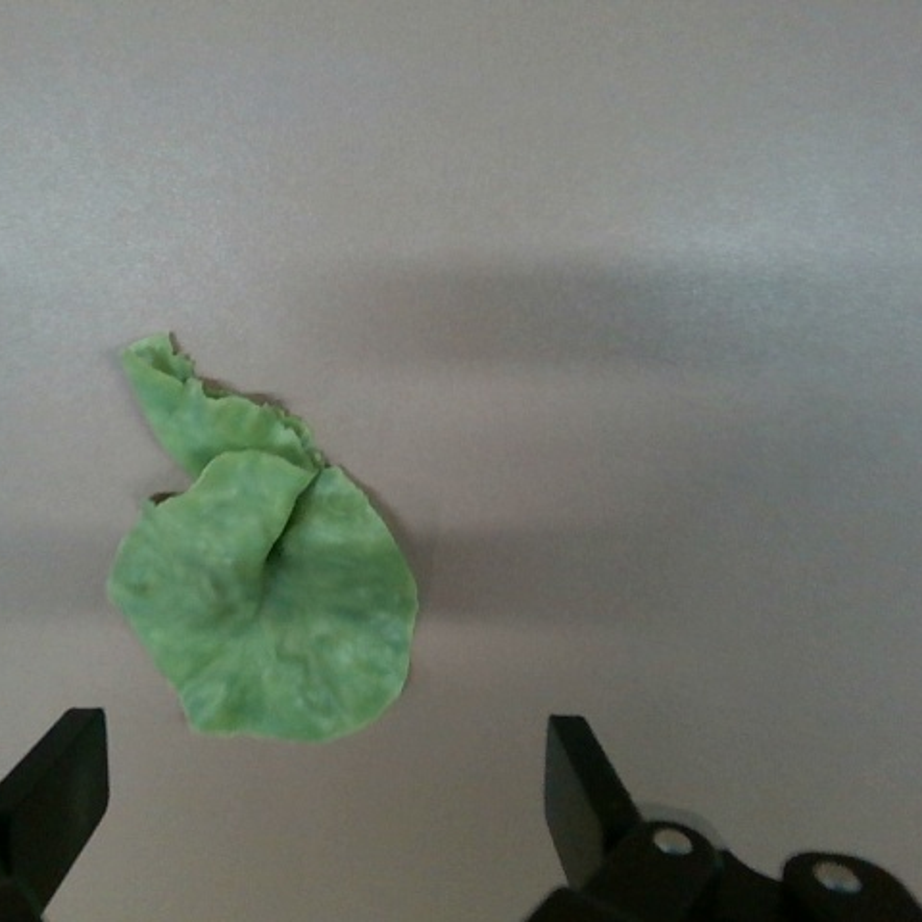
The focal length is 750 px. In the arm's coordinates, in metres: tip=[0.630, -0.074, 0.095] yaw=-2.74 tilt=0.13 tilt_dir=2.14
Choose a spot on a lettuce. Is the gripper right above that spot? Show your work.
Lettuce: at (269, 596)
Going straight down, the gripper lands at: (338, 592)
Offset right in the image: about -0.024 m
Offset up in the image: about -0.002 m
Image right, in the arm's axes = (cos(yaw), sin(yaw)) = (cos(-2.74), sin(-2.74)) = (-0.920, -0.391)
Image up, in the arm's axes = (-sin(yaw), cos(yaw)) = (0.391, -0.920)
Move = offset right * image right + offset up * image up = -0.024 * (-0.920, -0.391) + (-0.002) * (0.391, -0.920) = (0.021, 0.011) m
New position = tip + move = (0.630, -0.074) + (0.021, 0.011) = (0.651, -0.063) m
Distance to move = sqrt(0.021^2 + 0.011^2) = 0.024 m
Lined up (within 0.02 m)? 0.024 >= 0.02, so no
